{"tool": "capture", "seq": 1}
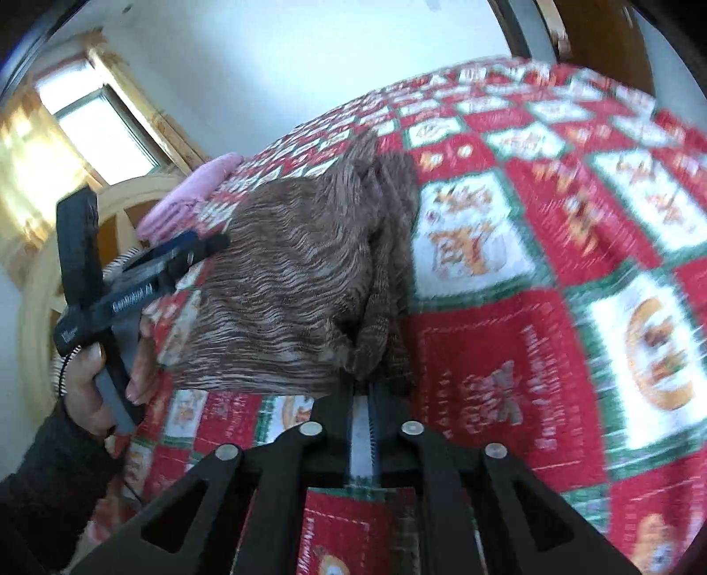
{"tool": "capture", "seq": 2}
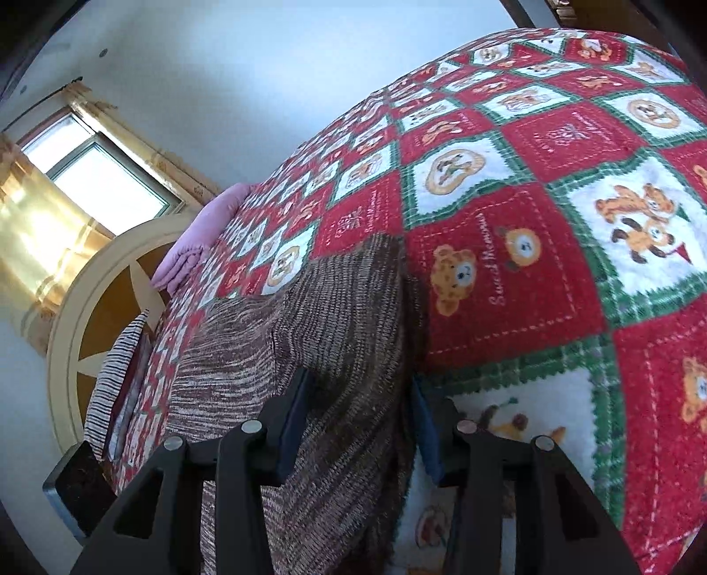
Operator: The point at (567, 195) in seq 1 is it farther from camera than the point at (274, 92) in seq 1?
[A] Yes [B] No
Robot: B
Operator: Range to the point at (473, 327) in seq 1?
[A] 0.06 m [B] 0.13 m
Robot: B
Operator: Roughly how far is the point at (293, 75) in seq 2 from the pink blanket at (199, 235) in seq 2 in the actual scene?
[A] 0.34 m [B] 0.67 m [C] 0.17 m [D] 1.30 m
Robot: D
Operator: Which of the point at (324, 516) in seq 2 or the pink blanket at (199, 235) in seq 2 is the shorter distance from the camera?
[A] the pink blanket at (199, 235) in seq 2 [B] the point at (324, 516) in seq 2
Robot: B
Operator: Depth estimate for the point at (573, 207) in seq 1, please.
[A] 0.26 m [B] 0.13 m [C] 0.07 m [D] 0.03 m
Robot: B
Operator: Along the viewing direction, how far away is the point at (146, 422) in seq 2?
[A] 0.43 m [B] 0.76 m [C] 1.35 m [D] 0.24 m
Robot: A
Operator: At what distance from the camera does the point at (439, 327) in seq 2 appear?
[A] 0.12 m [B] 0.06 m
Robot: A
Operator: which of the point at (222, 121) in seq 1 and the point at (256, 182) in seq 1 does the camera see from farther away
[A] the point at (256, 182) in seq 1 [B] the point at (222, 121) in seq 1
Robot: B
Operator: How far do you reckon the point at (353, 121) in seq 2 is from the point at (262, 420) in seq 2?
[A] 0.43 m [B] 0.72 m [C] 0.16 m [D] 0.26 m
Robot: B
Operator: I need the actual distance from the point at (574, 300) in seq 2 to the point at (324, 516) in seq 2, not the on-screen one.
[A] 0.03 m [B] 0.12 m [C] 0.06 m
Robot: B
